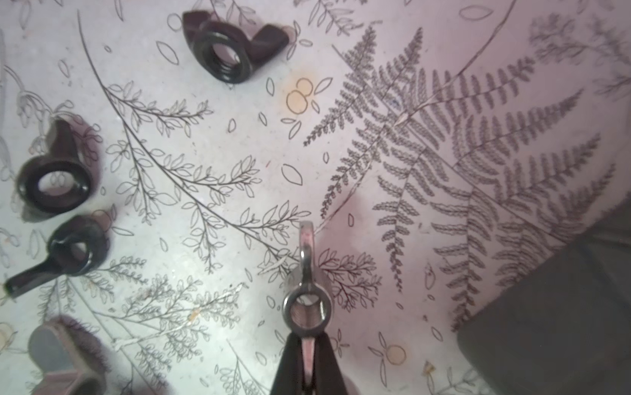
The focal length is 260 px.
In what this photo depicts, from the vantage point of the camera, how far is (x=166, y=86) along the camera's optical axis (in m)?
0.10

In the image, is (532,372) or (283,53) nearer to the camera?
(532,372)

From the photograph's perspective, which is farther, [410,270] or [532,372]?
[410,270]

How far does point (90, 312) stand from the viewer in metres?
0.11

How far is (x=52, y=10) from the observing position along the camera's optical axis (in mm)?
101

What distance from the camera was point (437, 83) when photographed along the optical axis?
0.10 metres

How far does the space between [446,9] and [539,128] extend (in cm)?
5.7

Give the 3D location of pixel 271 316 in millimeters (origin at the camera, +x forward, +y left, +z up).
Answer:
(107, 19, -47)

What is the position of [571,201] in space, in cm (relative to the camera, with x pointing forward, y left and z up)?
(10.6, -10.4, -0.2)

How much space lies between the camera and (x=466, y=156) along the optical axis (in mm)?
105

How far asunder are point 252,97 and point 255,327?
3.54 inches

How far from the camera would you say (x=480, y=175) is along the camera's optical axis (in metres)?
0.10

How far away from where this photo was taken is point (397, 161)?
0.10m

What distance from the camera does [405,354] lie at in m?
0.11

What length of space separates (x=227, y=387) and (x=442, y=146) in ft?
0.43

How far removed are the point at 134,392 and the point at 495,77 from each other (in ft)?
0.64
